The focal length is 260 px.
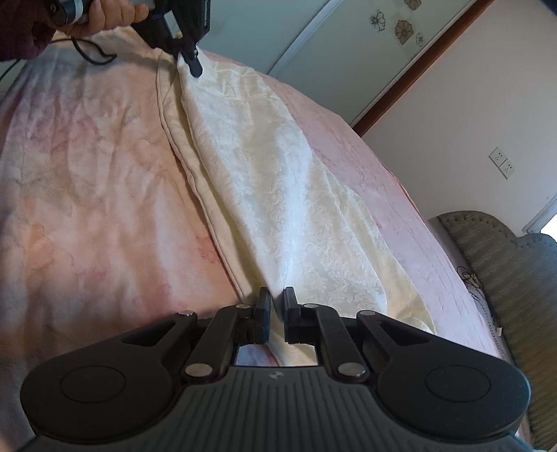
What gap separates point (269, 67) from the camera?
3.029 ft

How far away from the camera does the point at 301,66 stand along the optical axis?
100.0 cm

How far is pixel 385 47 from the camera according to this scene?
3.524ft

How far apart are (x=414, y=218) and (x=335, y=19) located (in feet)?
2.96

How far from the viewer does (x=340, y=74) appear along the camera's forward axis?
45.14 inches

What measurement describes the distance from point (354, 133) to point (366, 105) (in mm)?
900

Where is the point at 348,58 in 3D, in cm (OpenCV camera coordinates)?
(34.4, -86.7, 106.0)

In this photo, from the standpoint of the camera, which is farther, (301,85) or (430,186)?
(430,186)

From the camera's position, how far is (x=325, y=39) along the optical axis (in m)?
0.90

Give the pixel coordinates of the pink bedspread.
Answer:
(87, 208)

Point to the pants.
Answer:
[278,194]

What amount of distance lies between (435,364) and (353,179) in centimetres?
44.4

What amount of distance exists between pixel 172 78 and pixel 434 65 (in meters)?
1.75

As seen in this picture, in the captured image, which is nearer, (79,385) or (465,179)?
(79,385)

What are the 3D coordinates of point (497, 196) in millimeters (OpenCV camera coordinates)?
(1203, -198, 1059)

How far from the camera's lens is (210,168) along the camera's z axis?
0.551 ft

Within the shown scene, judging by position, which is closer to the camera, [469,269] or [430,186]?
[469,269]

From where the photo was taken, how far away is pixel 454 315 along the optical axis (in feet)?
1.34

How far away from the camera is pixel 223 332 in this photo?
77mm
